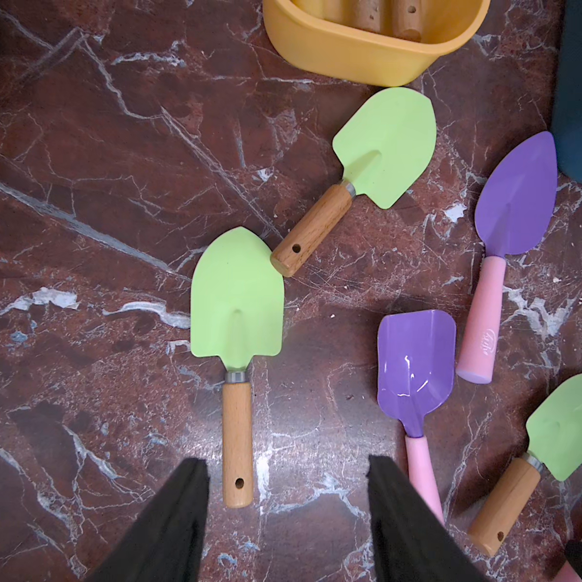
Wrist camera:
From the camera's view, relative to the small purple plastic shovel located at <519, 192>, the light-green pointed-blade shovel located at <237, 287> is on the left.
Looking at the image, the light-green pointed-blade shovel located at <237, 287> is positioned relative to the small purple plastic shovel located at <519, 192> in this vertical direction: down.
